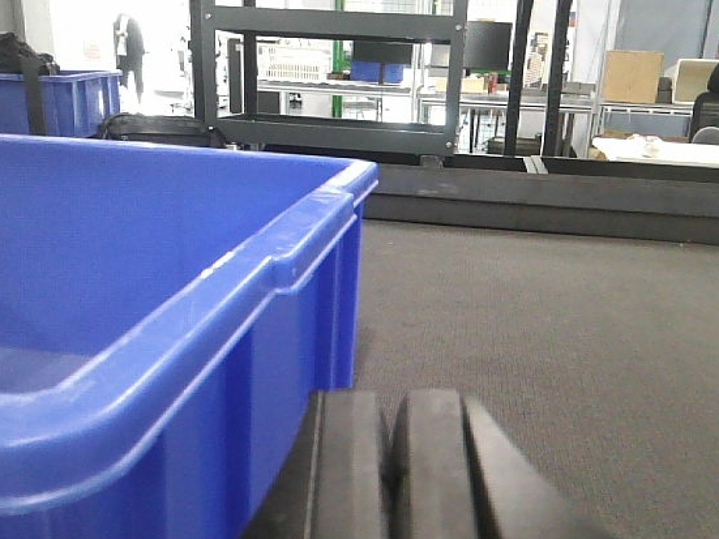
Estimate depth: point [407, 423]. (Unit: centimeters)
Approximately 9.8 centimeters.

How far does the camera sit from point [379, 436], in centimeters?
I'd estimate 9.6 centimeters.

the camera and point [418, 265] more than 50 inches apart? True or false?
false

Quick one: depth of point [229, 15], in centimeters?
Roughly 171.3 centimeters from the viewpoint.

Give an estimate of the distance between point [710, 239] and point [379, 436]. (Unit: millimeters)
That's roughly 998 millimeters.

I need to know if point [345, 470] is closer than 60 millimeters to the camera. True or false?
false

